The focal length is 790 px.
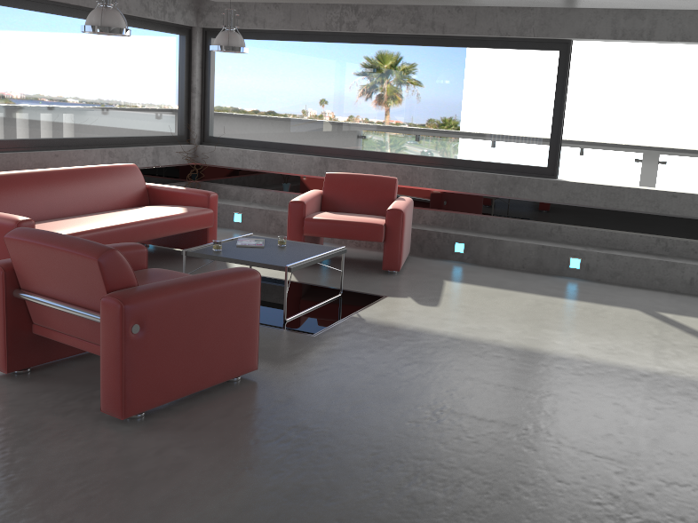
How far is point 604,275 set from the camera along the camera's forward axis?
808 centimetres

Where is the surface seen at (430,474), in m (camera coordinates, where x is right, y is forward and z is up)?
(0.38, 3.67, -0.99)

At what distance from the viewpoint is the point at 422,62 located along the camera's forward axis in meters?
9.12

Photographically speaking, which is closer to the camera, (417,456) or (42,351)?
(417,456)

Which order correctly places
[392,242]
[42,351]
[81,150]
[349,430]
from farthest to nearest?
[81,150] → [392,242] → [42,351] → [349,430]

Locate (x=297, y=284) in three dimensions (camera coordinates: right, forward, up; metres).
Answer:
(-0.47, 7.21, -0.21)

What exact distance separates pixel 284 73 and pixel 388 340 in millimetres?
5238

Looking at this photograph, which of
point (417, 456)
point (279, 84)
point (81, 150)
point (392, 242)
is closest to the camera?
point (417, 456)

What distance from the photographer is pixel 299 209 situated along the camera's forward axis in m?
7.86

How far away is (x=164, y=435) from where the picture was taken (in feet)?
12.9

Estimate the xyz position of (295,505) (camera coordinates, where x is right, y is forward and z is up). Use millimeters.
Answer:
(-225, 3336, -1029)

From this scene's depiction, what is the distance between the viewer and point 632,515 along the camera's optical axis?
339cm

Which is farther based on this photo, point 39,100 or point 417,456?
point 39,100

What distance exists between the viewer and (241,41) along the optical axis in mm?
7991

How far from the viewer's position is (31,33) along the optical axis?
7935 millimetres

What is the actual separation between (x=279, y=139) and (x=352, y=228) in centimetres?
280

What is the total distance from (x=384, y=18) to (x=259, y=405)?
5.94 metres

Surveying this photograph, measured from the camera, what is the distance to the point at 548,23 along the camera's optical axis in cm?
827

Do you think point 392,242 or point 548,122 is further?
point 548,122

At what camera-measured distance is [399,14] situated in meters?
8.95

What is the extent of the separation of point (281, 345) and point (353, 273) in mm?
2440

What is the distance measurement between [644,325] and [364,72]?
184 inches

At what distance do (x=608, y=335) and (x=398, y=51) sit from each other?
15.0 feet
